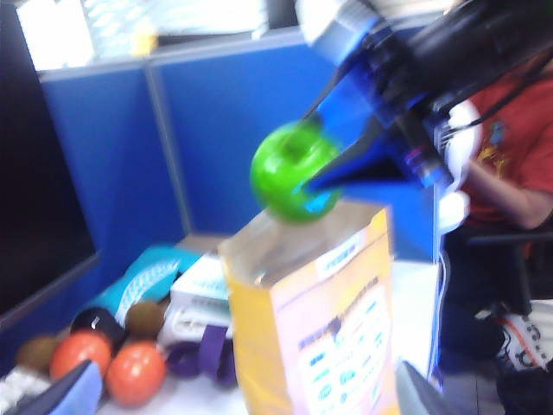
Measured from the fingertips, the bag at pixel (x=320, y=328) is 23.8 centimeters away.
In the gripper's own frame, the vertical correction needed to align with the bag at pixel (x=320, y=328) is 16.3 centimeters down.
